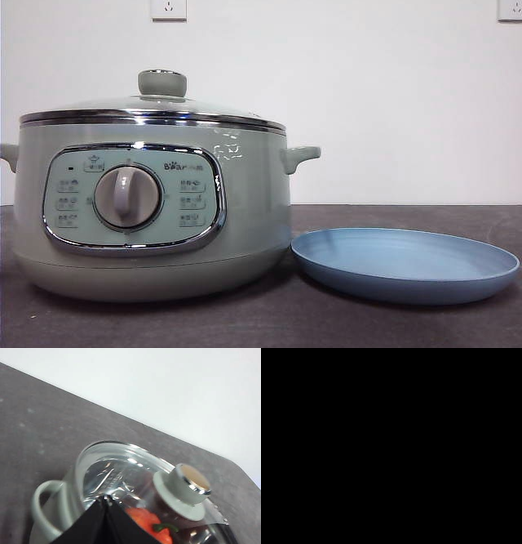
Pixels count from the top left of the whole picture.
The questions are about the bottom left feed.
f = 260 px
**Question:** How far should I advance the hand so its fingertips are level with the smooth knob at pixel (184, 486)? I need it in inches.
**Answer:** About 5 in.

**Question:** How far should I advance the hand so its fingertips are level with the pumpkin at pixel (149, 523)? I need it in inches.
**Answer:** About 7 in.

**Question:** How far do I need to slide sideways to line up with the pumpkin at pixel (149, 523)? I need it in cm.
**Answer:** Right by 6 cm.

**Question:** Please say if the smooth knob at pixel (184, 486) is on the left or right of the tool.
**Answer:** Right.

